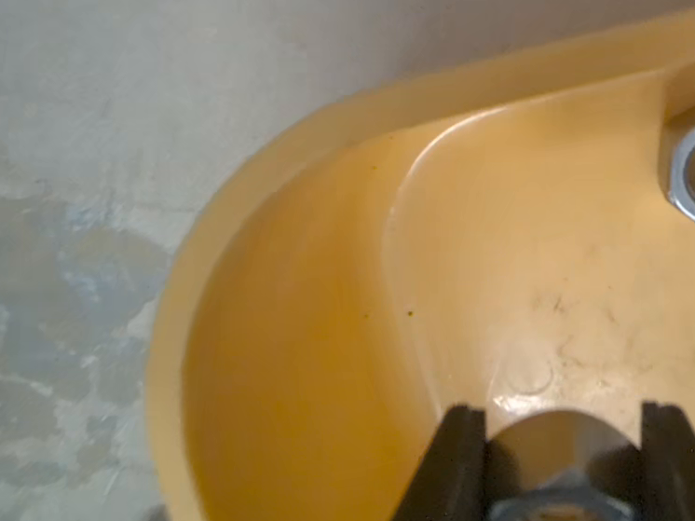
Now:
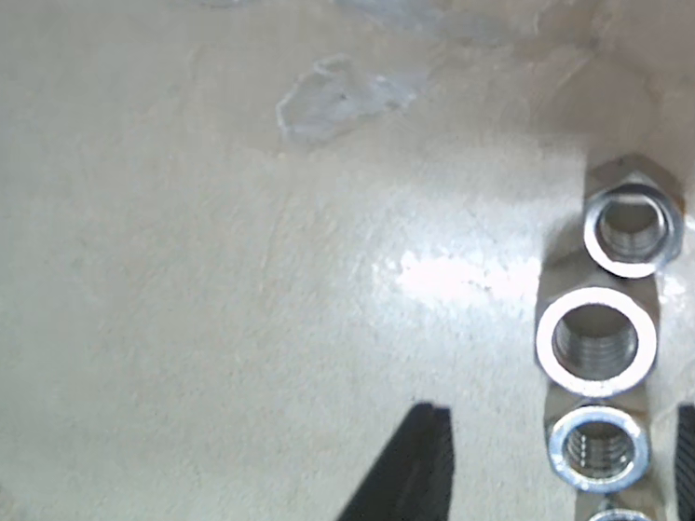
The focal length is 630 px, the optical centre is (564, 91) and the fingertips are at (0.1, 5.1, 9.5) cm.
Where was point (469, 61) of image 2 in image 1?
[42, 494]
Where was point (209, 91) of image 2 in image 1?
out of view
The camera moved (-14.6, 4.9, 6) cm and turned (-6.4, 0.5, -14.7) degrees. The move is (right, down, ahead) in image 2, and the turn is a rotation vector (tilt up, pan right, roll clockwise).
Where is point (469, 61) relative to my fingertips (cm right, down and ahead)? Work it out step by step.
In image 1: (42, 494)
Lens distortion: small
With the camera's turn undone = (42, 494) rotated by (6.4, -0.5, 14.7) degrees = (-14, 268)
Disparity in x = -14 - 469 = -483 px
Pixels from centre = -14 - 564 = -578 px
Depth = (focal length * move right - pixels from centre * move ahead) / disparity = (630 * (-14.6) - (-578) * 6) / (-483) = (-9198 - (-3468)) / (-483) = -5730 / (-483) = 11.9 cm
Right of the camera = (x - centre x) * depth / focal length = (469 - 564) * 11.9 / 630 = -1.8 cm
Down from the camera = (y - centre y) * depth / focal length = (61 - 91) * 11.9 / 630 = -0.6 cm
From the fingertips = (right, down, depth) - fingertips = (-1.8, -0.6, 11.9) - (0.1, 5.1, 9.5) = (-1.9, -5.7, 2.4) cm
If I closed now, would that point be between the fingertips? no
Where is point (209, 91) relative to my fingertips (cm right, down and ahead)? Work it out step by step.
In image 1: out of view, so can't triangulate
Depth by eye ≈ 12.4 cm
Right of the camera = (x - centre x) * depth / focal length = (209 - 564) * 12.4 / 630 = -7.0 cm
Down from the camera = (y - centre y) * depth / focal length = (91 - 91) * 12.4 / 630 = 0.0 cm
From the fingertips = (right, down, depth) - fingertips = (-7.0, 0.0, 12.4) - (0.1, 5.1, 9.5) = (-7.1, -5.1, 2.9) cm
If I closed now, would that point be between the fingertips? no
